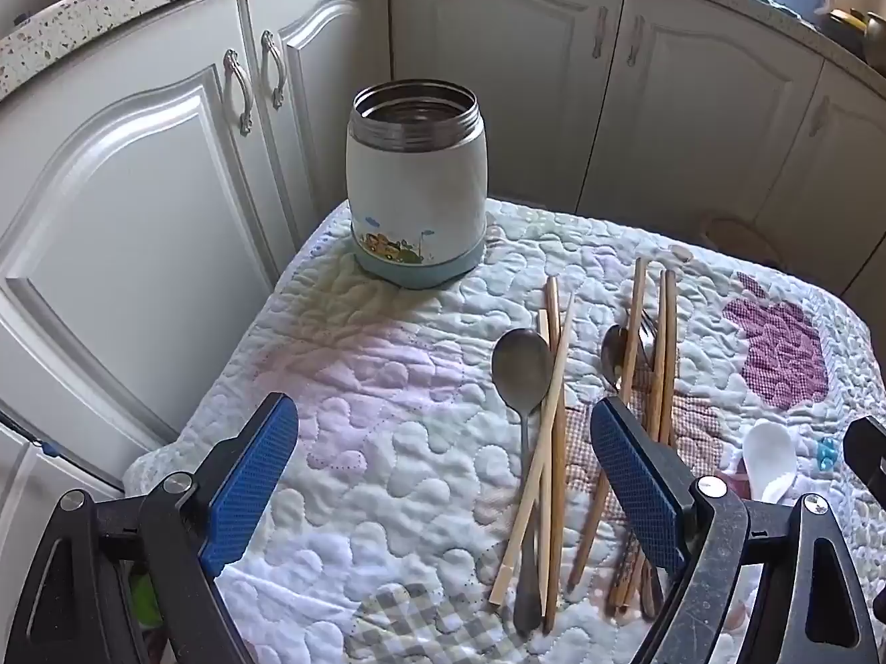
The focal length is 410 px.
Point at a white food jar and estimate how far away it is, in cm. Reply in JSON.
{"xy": [416, 187], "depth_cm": 24.6}
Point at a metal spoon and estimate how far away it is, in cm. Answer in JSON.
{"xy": [523, 374], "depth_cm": 25.2}
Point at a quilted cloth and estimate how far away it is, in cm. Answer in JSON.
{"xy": [382, 461], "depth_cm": 22.0}
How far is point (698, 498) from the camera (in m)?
0.063
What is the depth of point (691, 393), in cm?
24.9
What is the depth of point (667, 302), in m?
0.272
